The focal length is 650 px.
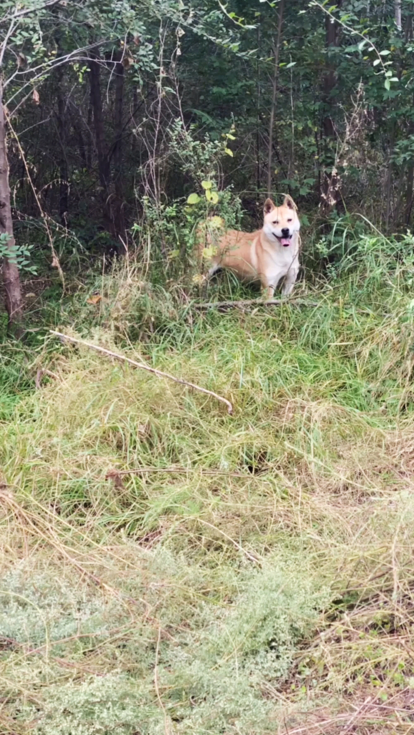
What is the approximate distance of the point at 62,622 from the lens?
242cm

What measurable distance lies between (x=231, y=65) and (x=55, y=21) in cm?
154

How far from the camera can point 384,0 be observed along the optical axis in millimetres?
5561

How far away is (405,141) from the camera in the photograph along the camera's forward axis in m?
5.31

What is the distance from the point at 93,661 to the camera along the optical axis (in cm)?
225

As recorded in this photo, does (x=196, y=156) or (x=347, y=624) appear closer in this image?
(x=347, y=624)

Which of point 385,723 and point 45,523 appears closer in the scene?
point 385,723

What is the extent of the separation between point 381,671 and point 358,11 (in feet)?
17.5

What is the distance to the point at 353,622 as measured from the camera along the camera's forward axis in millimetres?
2408

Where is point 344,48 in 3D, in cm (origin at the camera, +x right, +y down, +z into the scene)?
(110, -254, 518)

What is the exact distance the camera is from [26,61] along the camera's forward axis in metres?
5.09

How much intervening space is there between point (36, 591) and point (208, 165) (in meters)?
3.37

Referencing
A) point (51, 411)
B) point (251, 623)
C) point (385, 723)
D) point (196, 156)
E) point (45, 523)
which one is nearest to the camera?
point (385, 723)

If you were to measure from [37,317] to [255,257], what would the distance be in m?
1.83

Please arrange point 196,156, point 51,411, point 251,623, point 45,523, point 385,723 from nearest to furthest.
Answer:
point 385,723
point 251,623
point 45,523
point 51,411
point 196,156

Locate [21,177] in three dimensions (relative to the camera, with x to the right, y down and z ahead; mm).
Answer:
(-1944, -1992, 6847)

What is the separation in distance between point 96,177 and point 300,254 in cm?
266

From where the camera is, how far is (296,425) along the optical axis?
375 cm

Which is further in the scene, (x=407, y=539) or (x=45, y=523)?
(x=45, y=523)

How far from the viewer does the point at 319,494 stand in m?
3.28

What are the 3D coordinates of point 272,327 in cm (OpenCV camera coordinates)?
(49, -30, 478)

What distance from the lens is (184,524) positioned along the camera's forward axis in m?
3.11

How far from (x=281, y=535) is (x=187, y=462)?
2.49 feet
